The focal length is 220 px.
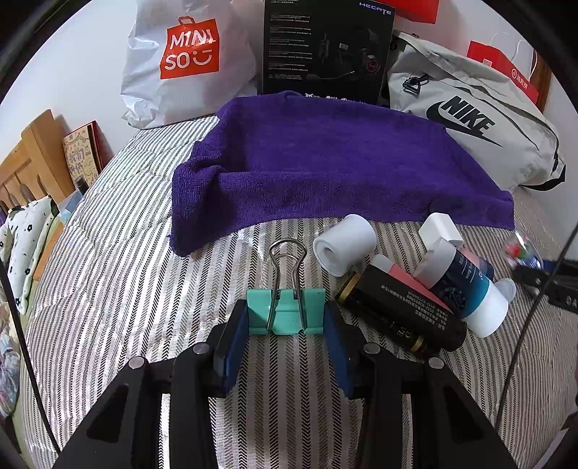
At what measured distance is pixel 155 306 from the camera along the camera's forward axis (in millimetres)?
122

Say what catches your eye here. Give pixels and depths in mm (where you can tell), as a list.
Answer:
- teal binder clip (285, 311): 113 mm
- Miniso bag (184, 61)
- black tube (401, 312): 105 mm
- striped bedspread (119, 289): 125 mm
- white roll (343, 244): 123 mm
- purple towel (325, 166): 203 mm

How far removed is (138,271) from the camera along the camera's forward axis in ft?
0.441

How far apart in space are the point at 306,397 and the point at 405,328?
2.60 inches

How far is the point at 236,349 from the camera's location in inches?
3.24

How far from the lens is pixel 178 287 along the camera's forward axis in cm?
13.1

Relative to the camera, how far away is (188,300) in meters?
0.126

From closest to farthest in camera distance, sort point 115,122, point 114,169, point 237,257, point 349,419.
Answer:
point 349,419, point 237,257, point 114,169, point 115,122

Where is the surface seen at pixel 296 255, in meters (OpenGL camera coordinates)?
(0.007, -0.003, -0.148)

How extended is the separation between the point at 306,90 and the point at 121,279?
1.237 ft

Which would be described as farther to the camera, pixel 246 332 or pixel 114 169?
pixel 114 169

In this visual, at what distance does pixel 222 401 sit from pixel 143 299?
8.3 cm

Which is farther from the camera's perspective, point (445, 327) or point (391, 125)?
point (391, 125)

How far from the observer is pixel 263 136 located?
23.4 centimetres

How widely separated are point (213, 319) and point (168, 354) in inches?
1.40

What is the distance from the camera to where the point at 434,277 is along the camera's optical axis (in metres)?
0.114

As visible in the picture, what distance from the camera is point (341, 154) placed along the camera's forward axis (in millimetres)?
219

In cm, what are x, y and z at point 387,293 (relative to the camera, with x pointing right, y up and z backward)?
(5.5, -2.3, -11.0)
